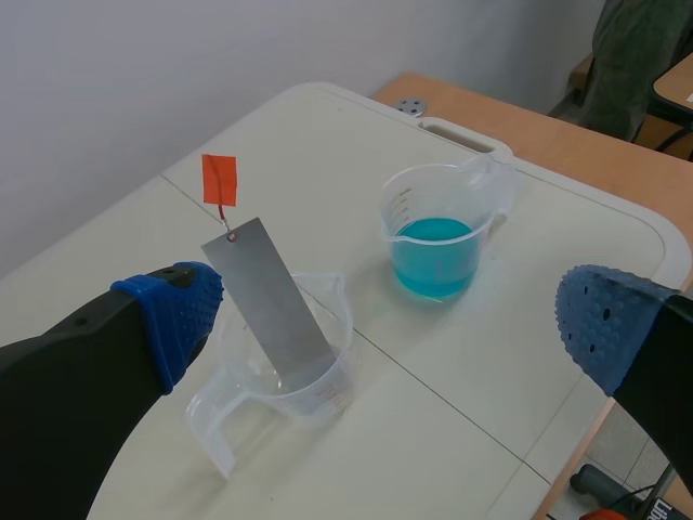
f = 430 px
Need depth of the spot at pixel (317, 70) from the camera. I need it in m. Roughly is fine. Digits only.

0.85

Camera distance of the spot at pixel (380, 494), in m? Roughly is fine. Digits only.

0.29

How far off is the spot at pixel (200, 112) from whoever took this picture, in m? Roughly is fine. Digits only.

0.71

